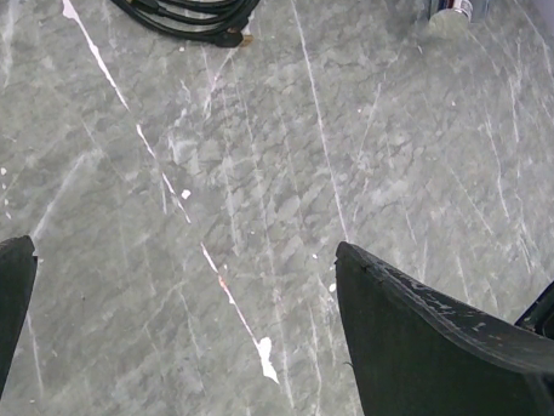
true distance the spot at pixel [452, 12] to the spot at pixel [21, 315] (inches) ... 18.0
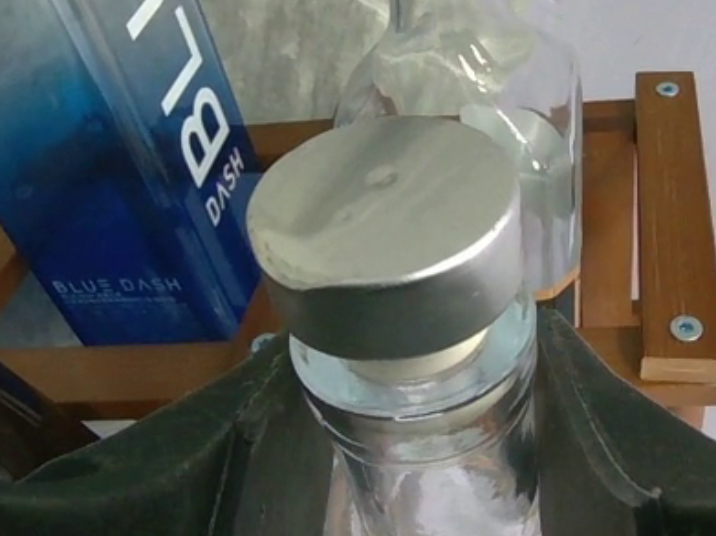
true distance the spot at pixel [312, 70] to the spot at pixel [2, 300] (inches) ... 6.6
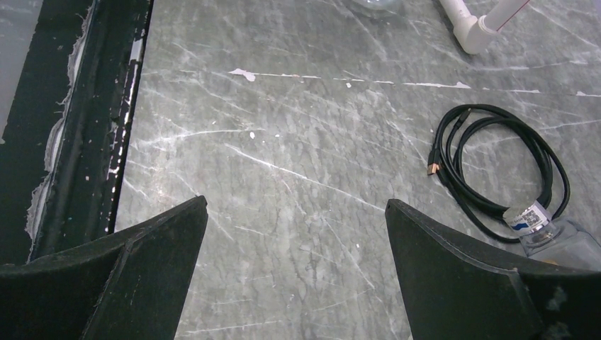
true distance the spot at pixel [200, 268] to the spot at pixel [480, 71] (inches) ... 17.8
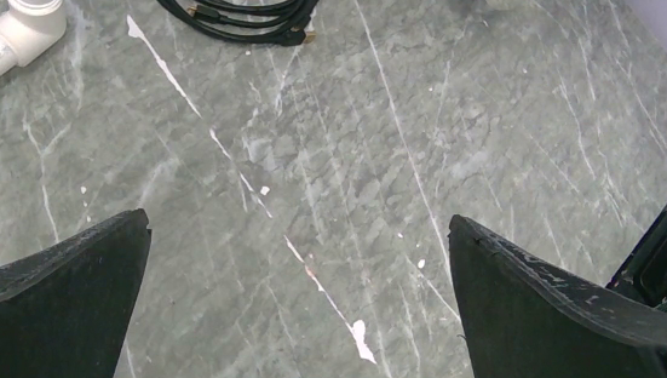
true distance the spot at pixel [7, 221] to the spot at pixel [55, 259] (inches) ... 10.6
